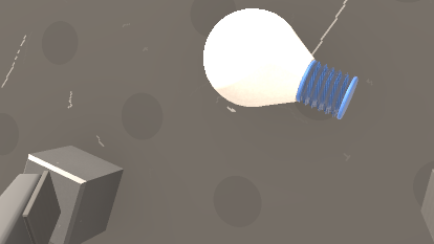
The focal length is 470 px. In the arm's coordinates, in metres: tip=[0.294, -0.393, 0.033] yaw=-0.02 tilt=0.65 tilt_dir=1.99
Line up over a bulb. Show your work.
Bulb: pixel (270, 65)
Spot straight below the gripper: (295, 150)
Offset right in the picture: about -0.002 m
Offset up in the picture: about 0.033 m
Picture right, in the arm's axes = (cos(yaw), sin(yaw)) = (cos(-0.02), sin(-0.02)) = (1.000, -0.020)
Picture up, in the arm's axes = (-sin(yaw), cos(yaw)) = (0.020, 1.000)
Move = offset right * picture right + offset up * picture up = -0.002 * (1.000, -0.020) + 0.033 * (0.020, 1.000) = (-0.001, 0.033) m
Target = tip + move = (0.294, -0.393) + (-0.001, 0.033) = (0.293, -0.360) m
Distance to move = sqrt((-0.001)^2 + 0.033^2) = 0.033 m
Lined up before moving (within 0.02 m)? 0.033 >= 0.02, so no
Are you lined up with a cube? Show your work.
Cube: pixel (78, 192)
Spot straight below the gripper: (295, 150)
Offset right in the picture: about -0.082 m
Offset up in the picture: about -0.016 m
Picture right, in the arm's axes = (cos(yaw), sin(yaw)) = (cos(-0.02), sin(-0.02)) = (1.000, -0.020)
Picture up, in the arm's axes = (-sin(yaw), cos(yaw)) = (0.020, 1.000)
Move = offset right * picture right + offset up * picture up = -0.082 * (1.000, -0.020) + (-0.016) * (0.020, 1.000) = (-0.082, -0.014) m
Target = tip + move = (0.294, -0.393) + (-0.082, -0.014) = (0.212, -0.407) m
Distance to move = sqrt((-0.082)^2 + (-0.014)^2) = 0.083 m
Lined up (within 0.02 m)? 0.083 >= 0.02, so no
